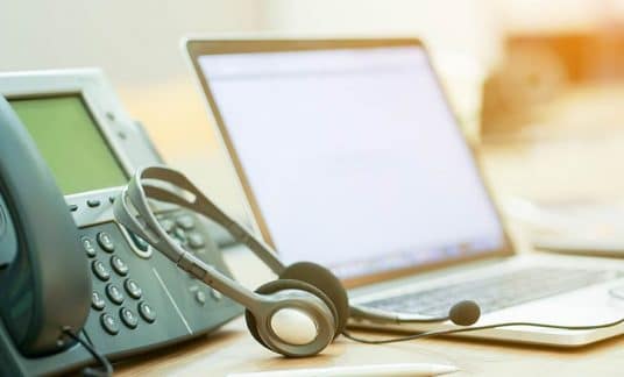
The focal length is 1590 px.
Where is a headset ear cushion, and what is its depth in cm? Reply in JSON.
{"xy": [283, 287], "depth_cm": 100.4}
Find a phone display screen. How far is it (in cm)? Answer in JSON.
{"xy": [70, 142], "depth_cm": 108.0}
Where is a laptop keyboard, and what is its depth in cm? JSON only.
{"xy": [495, 291], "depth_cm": 116.5}
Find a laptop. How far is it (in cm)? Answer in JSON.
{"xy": [387, 187], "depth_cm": 129.2}
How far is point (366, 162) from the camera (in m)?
1.29
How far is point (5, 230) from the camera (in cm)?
90.8
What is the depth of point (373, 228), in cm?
125.9
